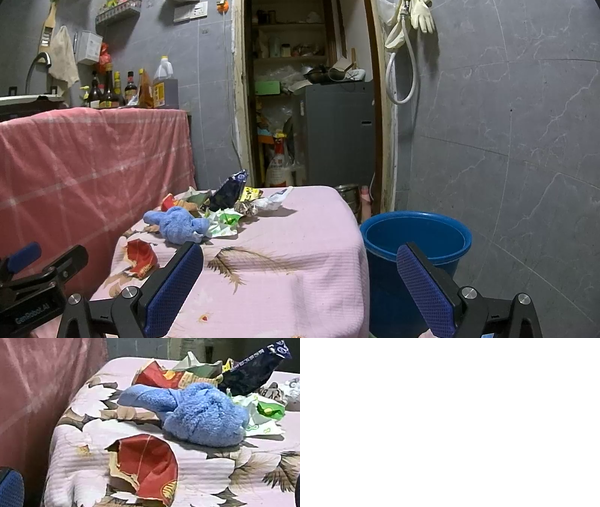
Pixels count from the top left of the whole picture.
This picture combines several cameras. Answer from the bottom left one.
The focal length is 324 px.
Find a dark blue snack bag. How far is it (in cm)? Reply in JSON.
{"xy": [252, 373], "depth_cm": 39.5}
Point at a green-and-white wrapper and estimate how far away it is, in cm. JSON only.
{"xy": [266, 415], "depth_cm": 36.2}
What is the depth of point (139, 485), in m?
0.264
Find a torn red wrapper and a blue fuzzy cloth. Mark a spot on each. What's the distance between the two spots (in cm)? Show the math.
Torn red wrapper: at (147, 470), depth ≈ 27.3 cm
Blue fuzzy cloth: at (197, 415), depth ≈ 29.8 cm
Gap across the image ≈ 6.5 cm
Depth gap = 29.8 − 27.3 = 2.5 cm
Straight-line distance = √(gap across the image² + depth gap²) = √(6.5² + 2.5²) = 7.0 cm
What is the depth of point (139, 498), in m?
0.257
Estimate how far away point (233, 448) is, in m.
0.312
